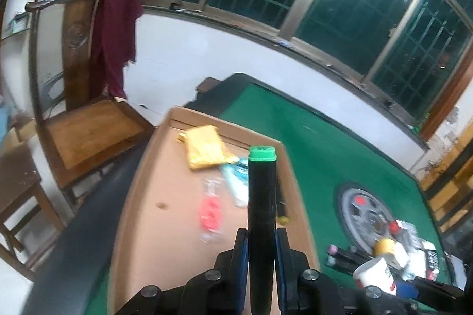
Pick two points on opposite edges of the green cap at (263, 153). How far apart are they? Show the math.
True size ≈ 1.1 cm
Edge pixels: (249, 153), (275, 153)
Size in the image = 275 − 249 = 26 px
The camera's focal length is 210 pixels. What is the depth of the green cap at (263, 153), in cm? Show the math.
Distance from the camera = focal length × true size ÷ size in the image = 210 × 1.1 ÷ 26 = 8.9 cm
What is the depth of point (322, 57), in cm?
115.0
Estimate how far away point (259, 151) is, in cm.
9.1
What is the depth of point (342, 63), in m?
1.153
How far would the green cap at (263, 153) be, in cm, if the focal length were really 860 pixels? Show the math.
Distance from the camera = focal length × true size ÷ size in the image = 860 × 1.1 ÷ 26 = 36.4 cm
